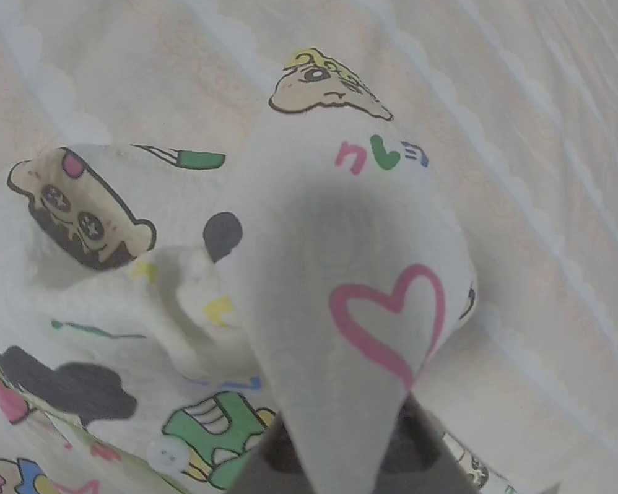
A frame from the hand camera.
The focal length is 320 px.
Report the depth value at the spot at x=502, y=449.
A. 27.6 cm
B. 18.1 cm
B
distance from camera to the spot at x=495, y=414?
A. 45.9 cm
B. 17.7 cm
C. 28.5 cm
B
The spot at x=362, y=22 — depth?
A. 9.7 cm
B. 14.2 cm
B
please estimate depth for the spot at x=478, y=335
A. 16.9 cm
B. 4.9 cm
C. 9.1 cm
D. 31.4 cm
A
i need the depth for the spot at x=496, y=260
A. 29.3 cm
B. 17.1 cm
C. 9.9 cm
B
